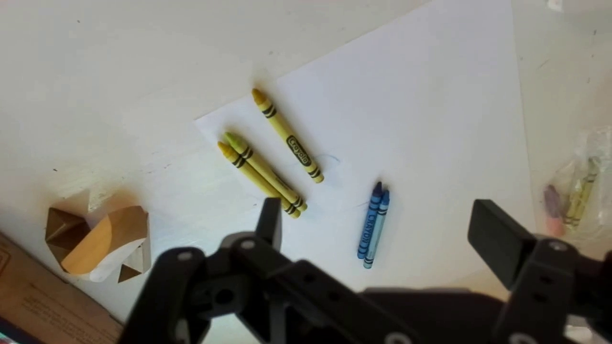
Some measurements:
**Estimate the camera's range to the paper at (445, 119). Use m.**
0.262 m.

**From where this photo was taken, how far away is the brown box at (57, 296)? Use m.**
0.292 m.

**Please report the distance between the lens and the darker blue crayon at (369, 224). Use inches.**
11.9 in.

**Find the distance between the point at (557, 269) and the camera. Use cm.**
9.6 cm.

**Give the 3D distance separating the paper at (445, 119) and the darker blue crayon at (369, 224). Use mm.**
106 mm.

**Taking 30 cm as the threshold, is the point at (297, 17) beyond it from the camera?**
No.

